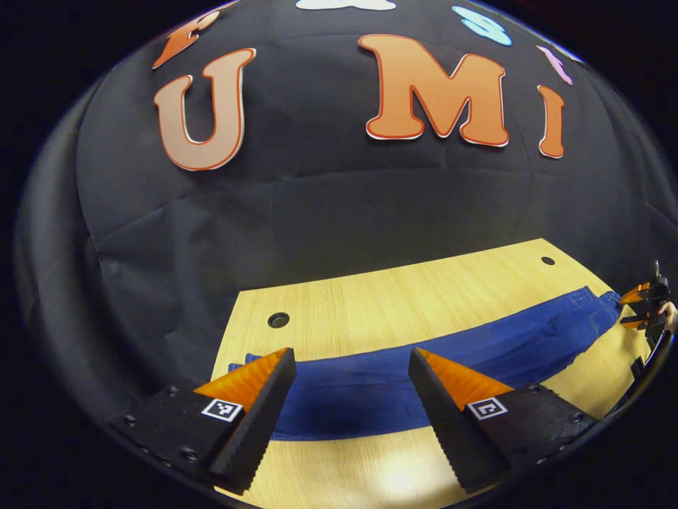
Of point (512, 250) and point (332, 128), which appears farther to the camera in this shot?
point (512, 250)

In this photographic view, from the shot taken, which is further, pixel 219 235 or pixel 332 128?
pixel 219 235

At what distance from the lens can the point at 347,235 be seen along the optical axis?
0.561 meters

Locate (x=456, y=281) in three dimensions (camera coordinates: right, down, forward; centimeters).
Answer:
(32.3, 8.4, 55.8)

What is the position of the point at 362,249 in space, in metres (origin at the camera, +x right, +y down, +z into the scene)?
(0.063, -0.016, 0.597)

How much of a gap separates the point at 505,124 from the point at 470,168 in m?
0.177

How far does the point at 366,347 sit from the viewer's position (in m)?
0.418

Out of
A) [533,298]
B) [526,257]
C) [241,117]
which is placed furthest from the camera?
[526,257]

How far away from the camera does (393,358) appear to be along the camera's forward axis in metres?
0.334

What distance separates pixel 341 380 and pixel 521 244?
2.644 ft

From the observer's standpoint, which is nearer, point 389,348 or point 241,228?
point 389,348

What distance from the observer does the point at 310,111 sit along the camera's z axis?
0.349 metres

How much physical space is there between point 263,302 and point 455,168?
0.635 m

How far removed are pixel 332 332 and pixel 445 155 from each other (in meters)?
0.516

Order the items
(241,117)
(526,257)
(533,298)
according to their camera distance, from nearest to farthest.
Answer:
(241,117) → (533,298) → (526,257)

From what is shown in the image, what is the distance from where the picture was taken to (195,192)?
0.451 meters

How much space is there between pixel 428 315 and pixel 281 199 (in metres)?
0.448

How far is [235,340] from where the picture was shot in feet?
1.509

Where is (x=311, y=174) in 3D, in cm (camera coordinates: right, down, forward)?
(-5.8, -18.9, 44.6)

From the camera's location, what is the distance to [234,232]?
0.531m

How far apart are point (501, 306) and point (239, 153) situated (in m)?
0.717

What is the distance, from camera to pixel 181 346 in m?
0.527

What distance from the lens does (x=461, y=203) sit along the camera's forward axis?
0.513 meters
